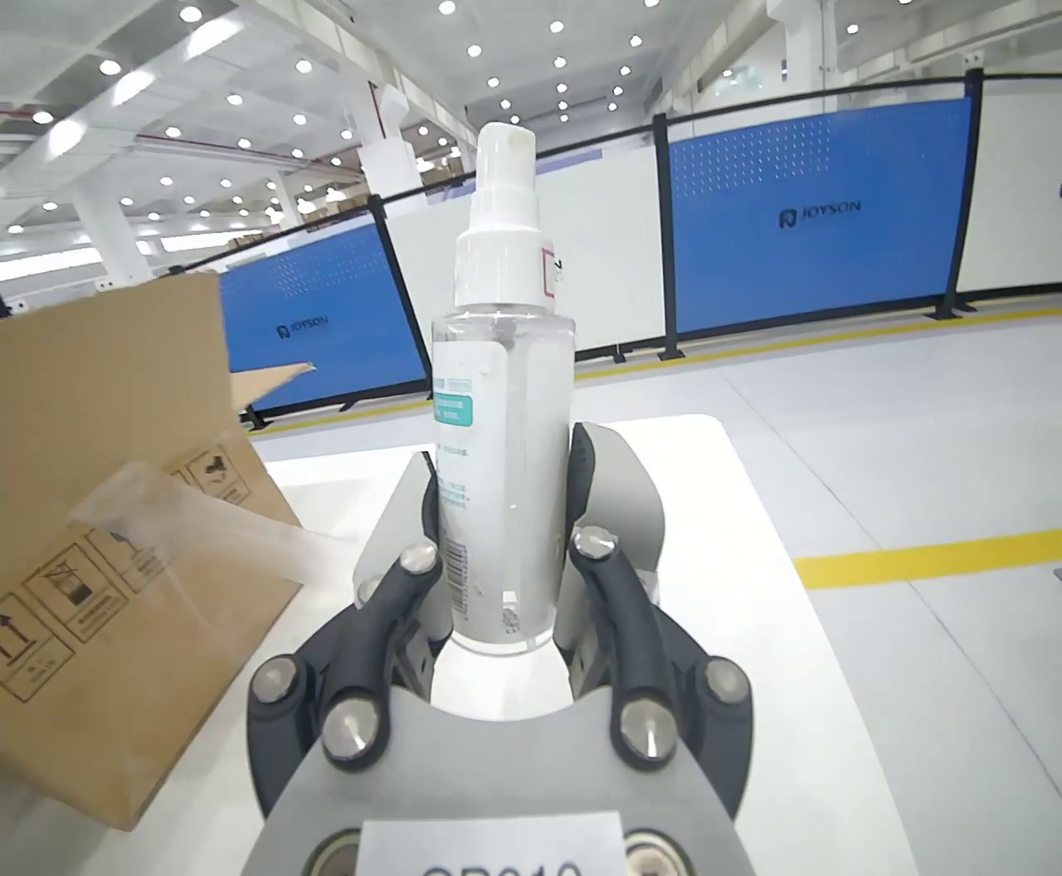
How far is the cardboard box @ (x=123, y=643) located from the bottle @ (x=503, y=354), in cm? Approx. 31.7 centimeters
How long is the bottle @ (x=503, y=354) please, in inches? Approx. 5.4 inches
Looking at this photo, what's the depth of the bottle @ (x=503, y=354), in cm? Approx. 9.3 centimeters
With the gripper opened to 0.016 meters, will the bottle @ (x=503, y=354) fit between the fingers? No
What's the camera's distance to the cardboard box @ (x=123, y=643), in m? Approx. 0.236 meters
